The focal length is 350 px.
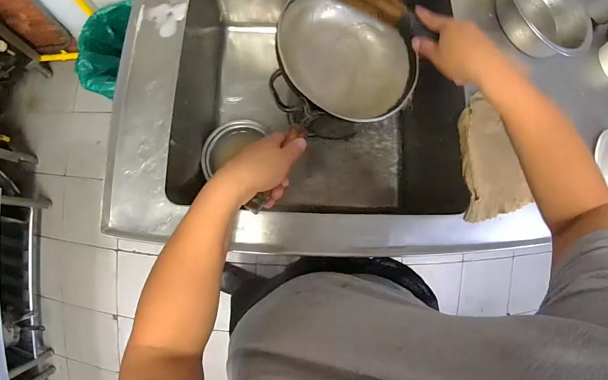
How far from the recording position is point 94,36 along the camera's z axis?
36.40 inches

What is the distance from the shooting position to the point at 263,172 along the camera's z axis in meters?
0.434

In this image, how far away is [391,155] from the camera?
0.914m

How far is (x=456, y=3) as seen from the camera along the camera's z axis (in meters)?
0.591

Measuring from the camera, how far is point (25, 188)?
1.361m

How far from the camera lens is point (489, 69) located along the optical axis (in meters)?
0.342

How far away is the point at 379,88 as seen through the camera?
68.3 cm

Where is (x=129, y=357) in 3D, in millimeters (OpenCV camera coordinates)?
(-179, 187, 316)

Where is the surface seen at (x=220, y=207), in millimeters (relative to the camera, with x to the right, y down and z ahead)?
(-93, 20, 387)

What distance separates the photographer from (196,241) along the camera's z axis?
0.373 metres

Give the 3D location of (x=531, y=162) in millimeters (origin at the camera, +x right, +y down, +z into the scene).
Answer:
(253, -21, 332)

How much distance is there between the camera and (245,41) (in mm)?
964
